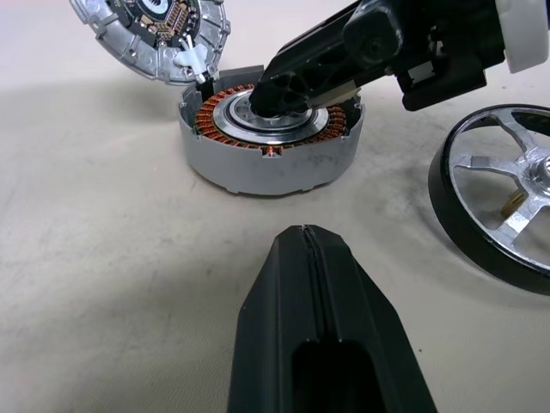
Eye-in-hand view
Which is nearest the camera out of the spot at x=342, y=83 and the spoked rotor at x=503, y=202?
The spot at x=342, y=83 sits closer.

